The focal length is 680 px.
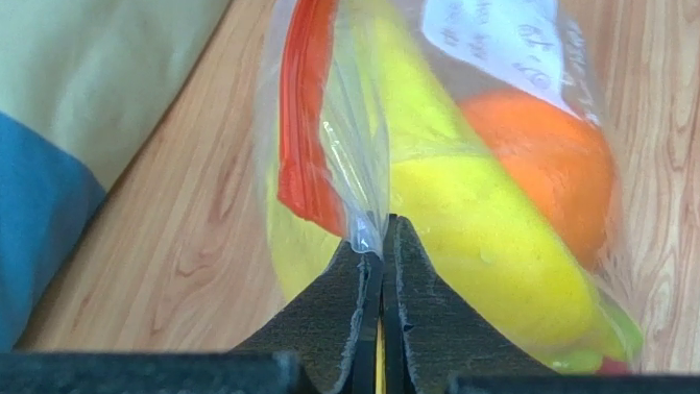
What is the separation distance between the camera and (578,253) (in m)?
0.205

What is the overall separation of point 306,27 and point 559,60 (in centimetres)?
10.1

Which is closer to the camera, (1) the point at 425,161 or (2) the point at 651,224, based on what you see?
(1) the point at 425,161

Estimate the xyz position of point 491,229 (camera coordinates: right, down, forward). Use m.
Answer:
(0.036, 0.008, 0.171)

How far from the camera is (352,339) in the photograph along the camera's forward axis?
8.5 cm

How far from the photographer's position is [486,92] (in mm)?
207

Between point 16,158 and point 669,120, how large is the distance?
0.395 meters

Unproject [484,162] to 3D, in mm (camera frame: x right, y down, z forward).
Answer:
(36, -9, 177)

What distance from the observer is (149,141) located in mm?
529

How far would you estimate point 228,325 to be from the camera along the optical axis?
1.421 feet

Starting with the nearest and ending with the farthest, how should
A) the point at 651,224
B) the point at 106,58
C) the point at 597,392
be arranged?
the point at 597,392 < the point at 651,224 < the point at 106,58

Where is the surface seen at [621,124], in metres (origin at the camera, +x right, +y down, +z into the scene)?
(0.158, -0.042, 0.384)

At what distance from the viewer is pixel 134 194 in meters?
0.512

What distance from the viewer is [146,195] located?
50.6cm

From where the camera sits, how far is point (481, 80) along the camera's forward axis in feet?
0.683

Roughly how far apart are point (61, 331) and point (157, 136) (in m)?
0.155

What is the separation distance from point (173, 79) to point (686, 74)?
0.361 meters

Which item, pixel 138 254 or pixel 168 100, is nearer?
pixel 138 254

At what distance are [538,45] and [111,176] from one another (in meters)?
0.359

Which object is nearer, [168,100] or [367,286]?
[367,286]

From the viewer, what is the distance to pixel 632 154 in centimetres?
37.4

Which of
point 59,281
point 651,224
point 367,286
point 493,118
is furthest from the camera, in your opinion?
point 59,281

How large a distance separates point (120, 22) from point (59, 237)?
154mm
